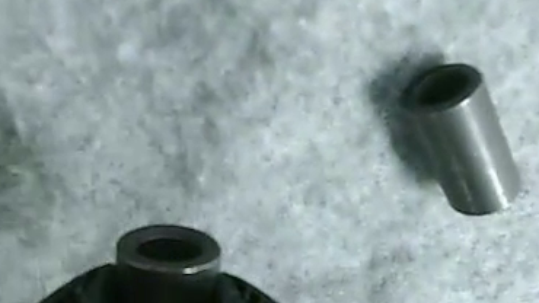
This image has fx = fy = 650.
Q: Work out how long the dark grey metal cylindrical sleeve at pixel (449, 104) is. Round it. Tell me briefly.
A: It measures roughly 4 centimeters.
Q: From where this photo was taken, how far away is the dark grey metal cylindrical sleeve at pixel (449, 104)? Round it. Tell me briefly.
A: 14 centimeters from the camera.
